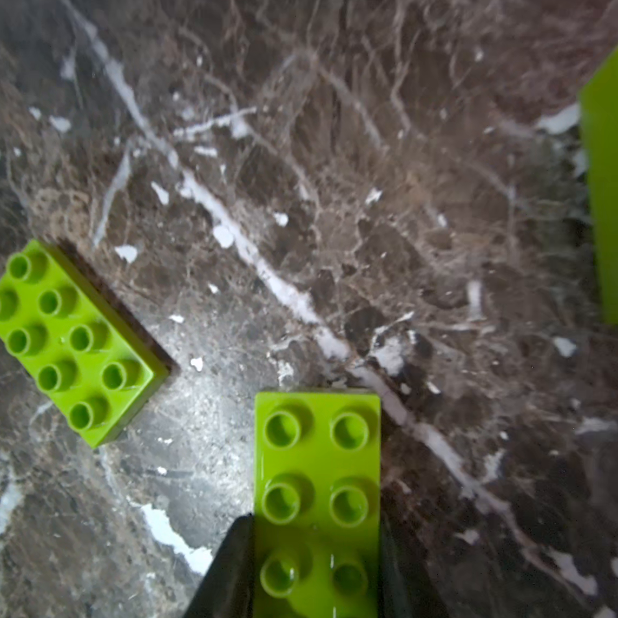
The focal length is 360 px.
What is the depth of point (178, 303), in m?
0.126
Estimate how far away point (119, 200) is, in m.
0.130
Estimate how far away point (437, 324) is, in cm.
11.3
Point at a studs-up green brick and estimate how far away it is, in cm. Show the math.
Position in the image: (90, 365)
Edges: (5, 272), (134, 414)
Size in pixels = √((134 − 5)² + (414 − 272)²) = 192 px
Real size ≈ 6.3 cm
Distance from the camera = focal length × real size / size in pixels = 360 × 6.3 / 192 = 11.8 cm
